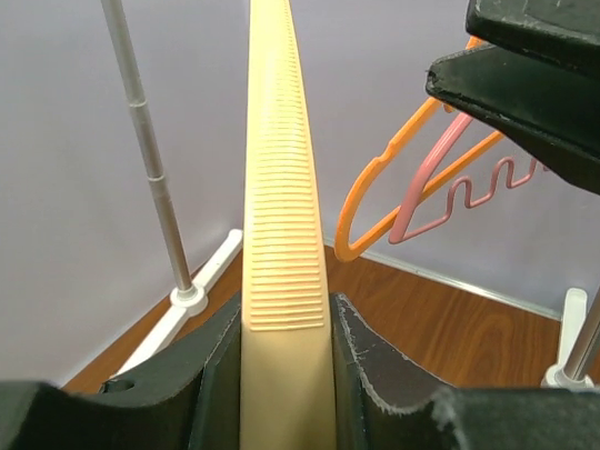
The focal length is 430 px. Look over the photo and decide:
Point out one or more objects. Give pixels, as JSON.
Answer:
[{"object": "cream plastic hanger", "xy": [277, 239]}]

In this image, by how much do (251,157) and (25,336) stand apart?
1.982ft

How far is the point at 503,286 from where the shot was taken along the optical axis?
2.435 feet

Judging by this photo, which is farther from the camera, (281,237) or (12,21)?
(12,21)

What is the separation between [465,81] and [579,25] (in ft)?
0.133

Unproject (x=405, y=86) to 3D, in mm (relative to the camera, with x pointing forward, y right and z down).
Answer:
(650, 159, -210)

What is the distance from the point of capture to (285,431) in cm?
10.0

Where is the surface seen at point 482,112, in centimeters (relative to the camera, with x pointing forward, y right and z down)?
(13.4, 5.8, -3.5)

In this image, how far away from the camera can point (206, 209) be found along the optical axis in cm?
80.8

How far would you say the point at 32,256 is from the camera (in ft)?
1.853

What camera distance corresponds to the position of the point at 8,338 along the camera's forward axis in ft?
1.853

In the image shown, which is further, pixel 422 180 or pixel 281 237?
pixel 422 180

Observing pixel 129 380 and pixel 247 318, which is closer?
pixel 129 380

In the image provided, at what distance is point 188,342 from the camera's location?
0.098 m

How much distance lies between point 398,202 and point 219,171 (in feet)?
1.094

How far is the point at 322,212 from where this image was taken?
0.904 m

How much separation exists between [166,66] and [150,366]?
0.648 meters

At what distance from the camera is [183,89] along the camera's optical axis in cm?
69.1
